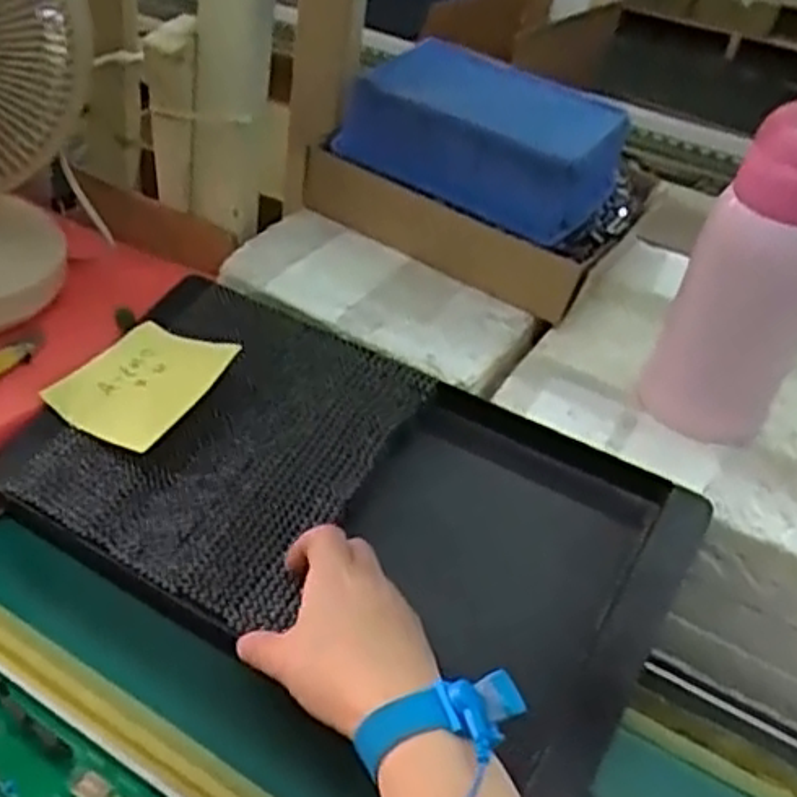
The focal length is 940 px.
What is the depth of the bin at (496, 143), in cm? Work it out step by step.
Edges: (353, 83), (614, 191)
Real size ≈ 22.0 cm
Size in pixels = √((614 - 353)² + (191 - 83)²) = 282 px
Depth = focal length × real size / size in pixels = 940 × 22.0 / 282 = 73.3 cm
